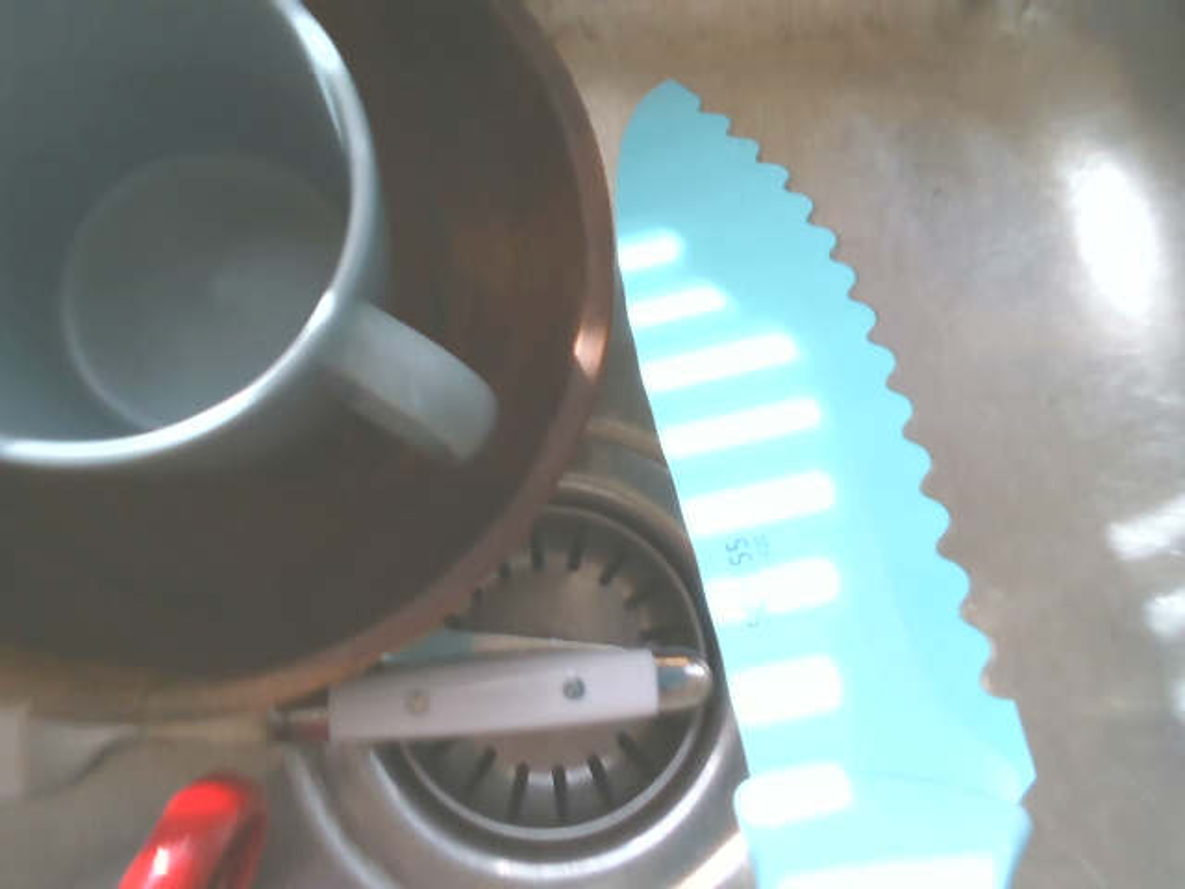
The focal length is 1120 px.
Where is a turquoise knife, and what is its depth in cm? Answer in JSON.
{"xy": [778, 502], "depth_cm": 27.9}
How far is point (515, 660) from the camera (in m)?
0.265
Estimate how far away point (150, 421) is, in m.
0.260
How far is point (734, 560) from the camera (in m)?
0.277
